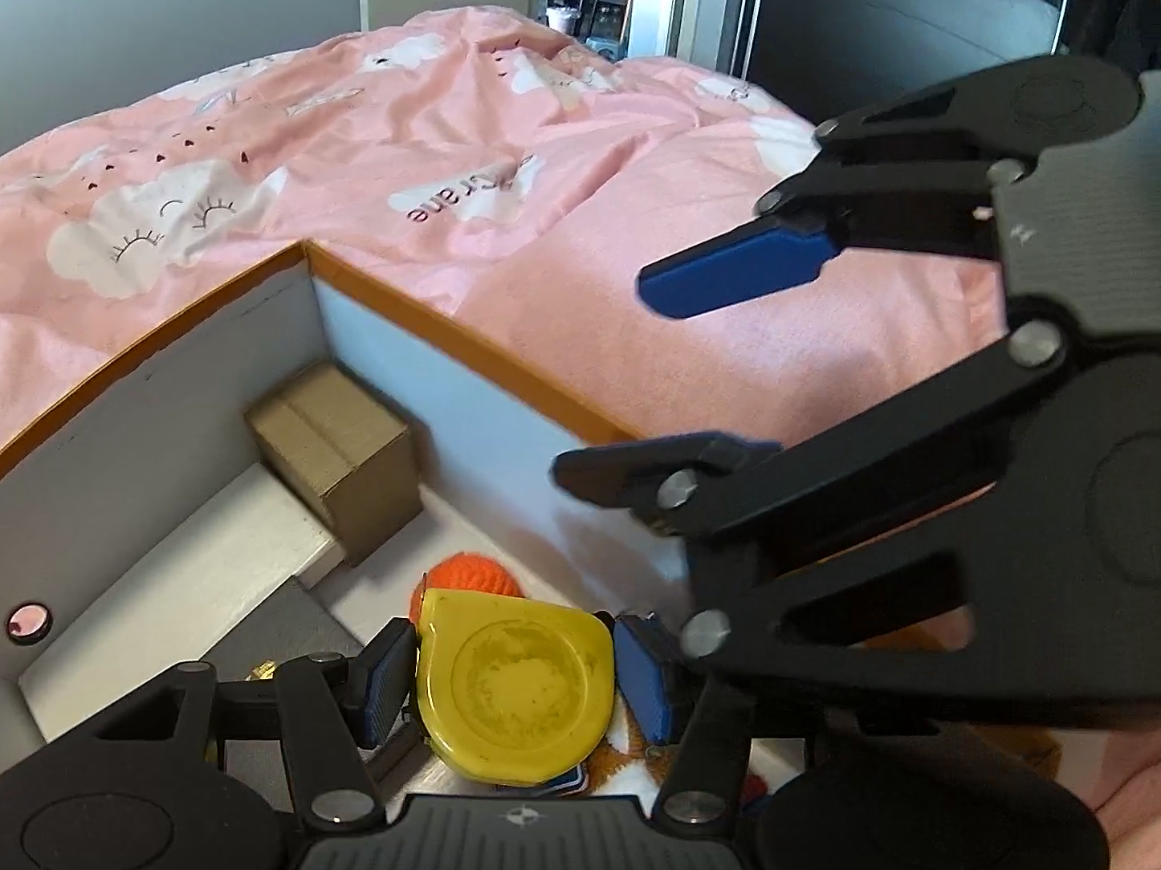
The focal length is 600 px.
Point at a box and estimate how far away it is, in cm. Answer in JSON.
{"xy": [328, 440], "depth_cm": 21.8}
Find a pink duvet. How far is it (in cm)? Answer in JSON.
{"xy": [499, 172], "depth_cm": 47.6}
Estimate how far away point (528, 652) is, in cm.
14.6
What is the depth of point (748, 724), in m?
0.078
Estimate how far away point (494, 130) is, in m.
0.555
